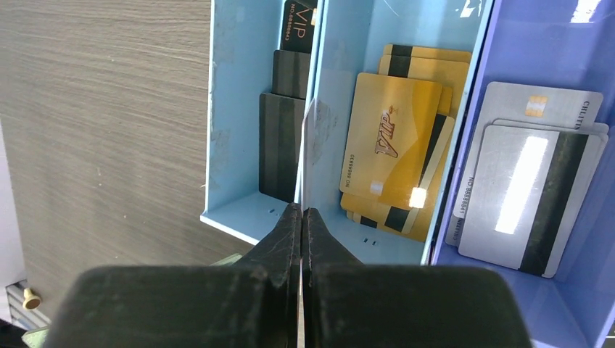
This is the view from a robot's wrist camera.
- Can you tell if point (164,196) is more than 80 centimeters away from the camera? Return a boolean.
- false
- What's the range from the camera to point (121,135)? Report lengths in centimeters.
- roughly 36 centimeters
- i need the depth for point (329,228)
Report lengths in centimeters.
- roughly 21 centimeters
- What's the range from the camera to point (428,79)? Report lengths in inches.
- roughly 7 inches
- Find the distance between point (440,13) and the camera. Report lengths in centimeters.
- roughly 18 centimeters
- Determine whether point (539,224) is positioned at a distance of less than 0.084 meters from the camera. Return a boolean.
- false
